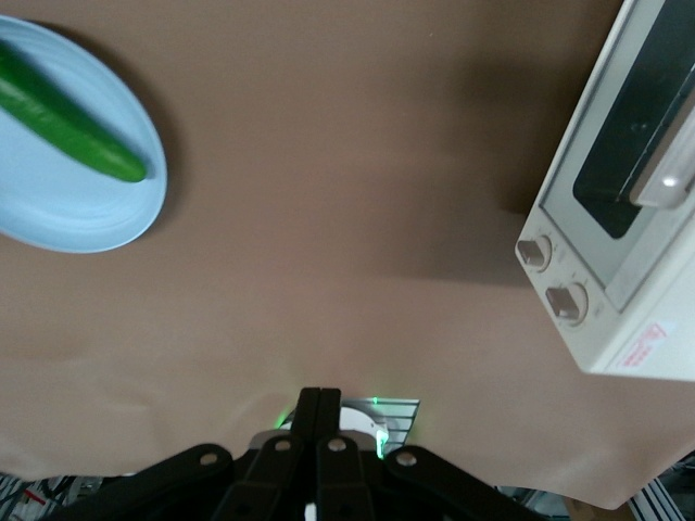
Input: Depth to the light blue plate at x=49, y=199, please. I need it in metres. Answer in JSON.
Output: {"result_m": 0.437}
